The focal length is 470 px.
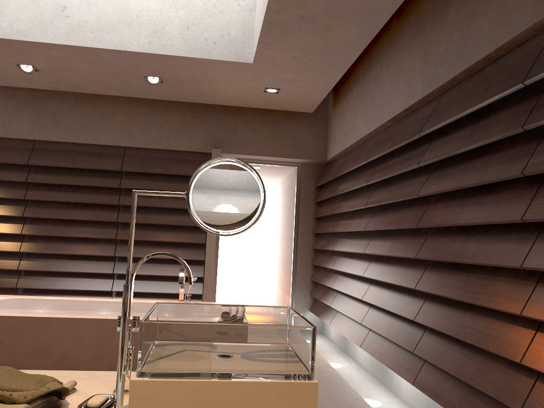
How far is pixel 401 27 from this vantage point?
353 cm

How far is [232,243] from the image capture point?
5.69 m

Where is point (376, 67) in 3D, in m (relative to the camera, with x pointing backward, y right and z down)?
(-4.04, 0.90, -1.17)

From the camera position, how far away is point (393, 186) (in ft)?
11.3

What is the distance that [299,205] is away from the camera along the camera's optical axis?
19.0 ft

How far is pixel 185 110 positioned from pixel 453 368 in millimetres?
4096

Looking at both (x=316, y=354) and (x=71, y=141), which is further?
(x=71, y=141)

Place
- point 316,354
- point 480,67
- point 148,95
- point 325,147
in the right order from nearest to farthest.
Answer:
1. point 480,67
2. point 316,354
3. point 148,95
4. point 325,147

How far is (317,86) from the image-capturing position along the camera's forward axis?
4.47m

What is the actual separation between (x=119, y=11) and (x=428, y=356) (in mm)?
3457

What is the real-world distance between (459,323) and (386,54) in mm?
2305

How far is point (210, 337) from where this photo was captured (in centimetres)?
108

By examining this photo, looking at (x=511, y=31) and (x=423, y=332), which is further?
(x=423, y=332)

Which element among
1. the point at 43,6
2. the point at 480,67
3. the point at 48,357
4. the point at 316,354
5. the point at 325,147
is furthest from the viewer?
the point at 325,147

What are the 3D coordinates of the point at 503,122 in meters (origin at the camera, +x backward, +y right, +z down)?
(-2.14, 1.05, -0.37)

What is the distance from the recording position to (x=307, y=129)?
18.5 feet

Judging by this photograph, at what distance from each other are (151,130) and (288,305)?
262cm

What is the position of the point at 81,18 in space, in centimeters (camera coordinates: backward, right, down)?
(-382, -154, -150)

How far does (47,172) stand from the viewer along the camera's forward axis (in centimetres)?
518

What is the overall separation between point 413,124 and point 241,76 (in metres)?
1.78

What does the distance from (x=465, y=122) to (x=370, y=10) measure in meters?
0.98

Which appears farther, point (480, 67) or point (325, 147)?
point (325, 147)

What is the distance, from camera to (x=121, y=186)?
522 centimetres
